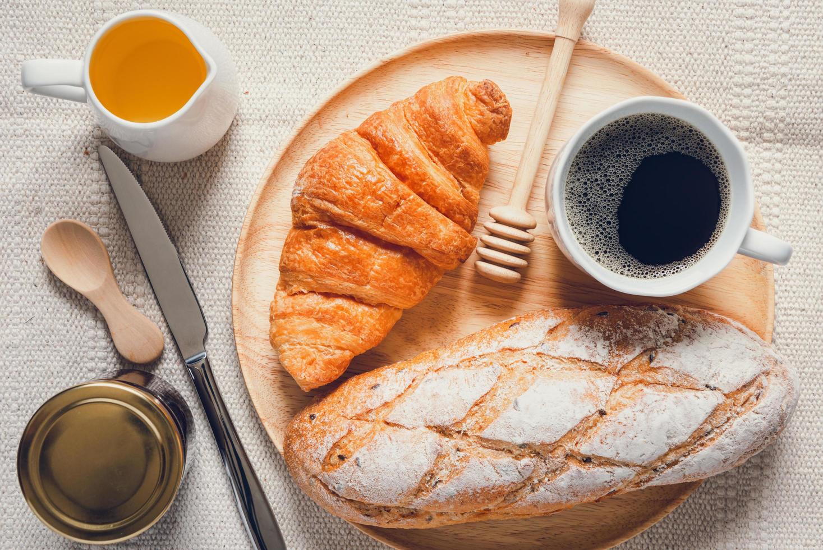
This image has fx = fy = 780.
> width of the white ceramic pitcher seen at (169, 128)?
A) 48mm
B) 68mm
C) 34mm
B
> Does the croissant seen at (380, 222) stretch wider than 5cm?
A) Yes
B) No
A
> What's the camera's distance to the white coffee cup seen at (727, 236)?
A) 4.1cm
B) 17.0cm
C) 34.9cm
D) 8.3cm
C
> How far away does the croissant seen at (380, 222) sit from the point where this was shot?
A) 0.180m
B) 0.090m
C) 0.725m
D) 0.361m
D
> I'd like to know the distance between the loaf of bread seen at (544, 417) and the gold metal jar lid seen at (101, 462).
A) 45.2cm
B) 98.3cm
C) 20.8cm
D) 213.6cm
C
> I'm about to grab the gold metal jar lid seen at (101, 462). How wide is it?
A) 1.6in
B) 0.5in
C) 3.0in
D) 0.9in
C
